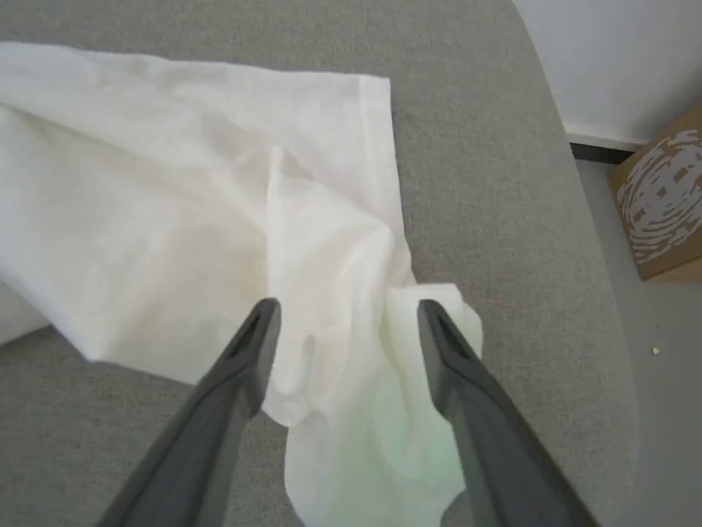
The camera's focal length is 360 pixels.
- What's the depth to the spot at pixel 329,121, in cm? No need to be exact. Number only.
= 21
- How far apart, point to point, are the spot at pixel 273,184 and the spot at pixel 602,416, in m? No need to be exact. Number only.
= 0.22
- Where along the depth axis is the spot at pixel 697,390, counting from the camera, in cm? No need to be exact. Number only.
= 60
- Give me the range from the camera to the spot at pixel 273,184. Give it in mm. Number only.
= 162
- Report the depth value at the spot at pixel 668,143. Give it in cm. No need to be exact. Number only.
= 62
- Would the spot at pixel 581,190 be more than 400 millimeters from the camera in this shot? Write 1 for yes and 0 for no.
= 0
